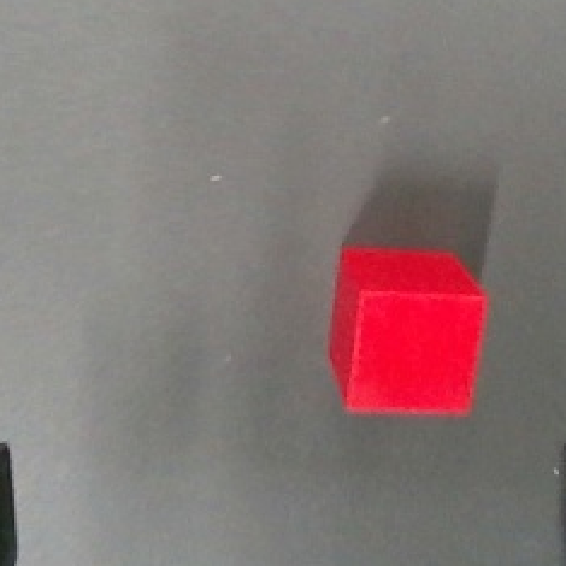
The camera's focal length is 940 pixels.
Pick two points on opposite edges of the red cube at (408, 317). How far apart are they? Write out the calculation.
Actual span ≈ 4.5 cm
Edges: (403, 411), (412, 252)
Span in pixels = √((412 − 403)² + (411 − 252)²) = 159 px
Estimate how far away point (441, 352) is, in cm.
23.9
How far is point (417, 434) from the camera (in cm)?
28.9
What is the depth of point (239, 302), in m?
0.272
